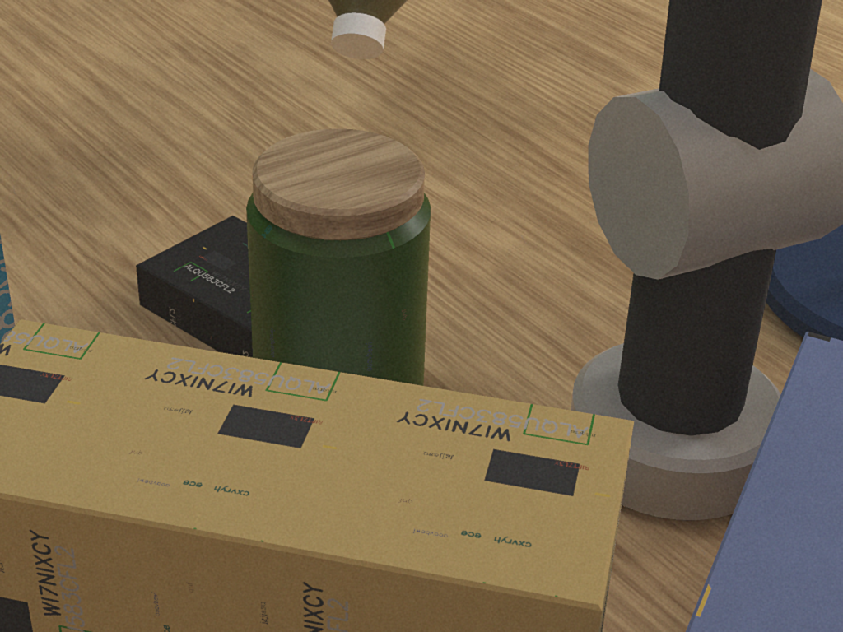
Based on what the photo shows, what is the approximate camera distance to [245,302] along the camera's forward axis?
0.710 m

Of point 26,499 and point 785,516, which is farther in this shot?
point 785,516

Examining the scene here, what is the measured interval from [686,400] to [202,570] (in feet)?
1.153

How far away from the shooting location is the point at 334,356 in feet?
2.036

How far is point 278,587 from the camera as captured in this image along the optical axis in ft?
0.975

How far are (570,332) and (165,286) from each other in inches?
8.19

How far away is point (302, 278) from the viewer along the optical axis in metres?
0.600

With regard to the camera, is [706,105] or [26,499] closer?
[26,499]

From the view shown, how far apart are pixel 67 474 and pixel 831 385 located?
0.190 metres

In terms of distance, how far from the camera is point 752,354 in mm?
617

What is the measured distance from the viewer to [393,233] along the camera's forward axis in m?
0.600

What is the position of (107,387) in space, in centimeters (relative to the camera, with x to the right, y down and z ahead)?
(-7.2, 1.6, 33.1)

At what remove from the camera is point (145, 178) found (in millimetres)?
857

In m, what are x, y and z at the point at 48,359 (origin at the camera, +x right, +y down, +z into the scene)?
(-0.088, 0.010, 0.339)

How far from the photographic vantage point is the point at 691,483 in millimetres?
612

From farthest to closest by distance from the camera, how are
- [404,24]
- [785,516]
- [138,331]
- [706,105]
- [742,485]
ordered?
[404,24]
[138,331]
[742,485]
[706,105]
[785,516]

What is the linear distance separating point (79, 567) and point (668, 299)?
33.7cm

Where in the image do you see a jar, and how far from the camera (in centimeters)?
(340, 254), 59.2 centimeters
